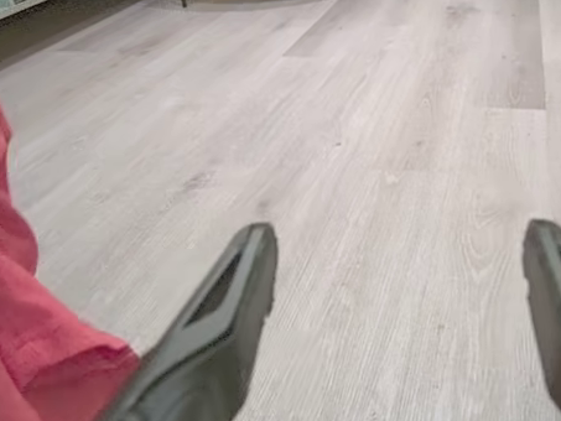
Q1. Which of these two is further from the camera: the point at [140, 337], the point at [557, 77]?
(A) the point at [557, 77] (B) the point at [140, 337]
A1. A

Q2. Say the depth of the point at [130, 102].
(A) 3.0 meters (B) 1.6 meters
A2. B

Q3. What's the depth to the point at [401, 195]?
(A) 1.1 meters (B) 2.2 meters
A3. A

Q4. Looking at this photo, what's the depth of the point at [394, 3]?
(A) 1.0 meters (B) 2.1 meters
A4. B

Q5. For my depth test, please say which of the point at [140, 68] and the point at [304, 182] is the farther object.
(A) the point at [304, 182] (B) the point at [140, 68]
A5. B

